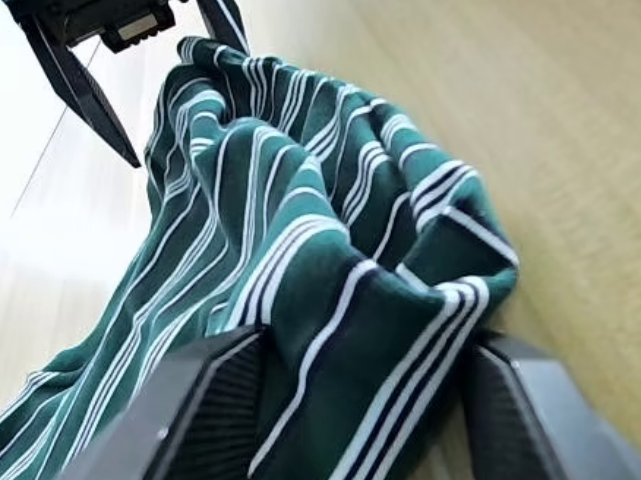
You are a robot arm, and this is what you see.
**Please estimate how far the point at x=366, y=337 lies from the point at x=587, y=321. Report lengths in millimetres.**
~42 mm

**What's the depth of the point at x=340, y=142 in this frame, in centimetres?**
~14.1 cm

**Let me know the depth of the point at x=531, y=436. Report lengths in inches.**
~2.2 in

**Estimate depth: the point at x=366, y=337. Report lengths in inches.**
~3.3 in

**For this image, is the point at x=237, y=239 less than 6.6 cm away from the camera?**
No

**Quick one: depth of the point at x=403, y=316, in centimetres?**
~8.1 cm

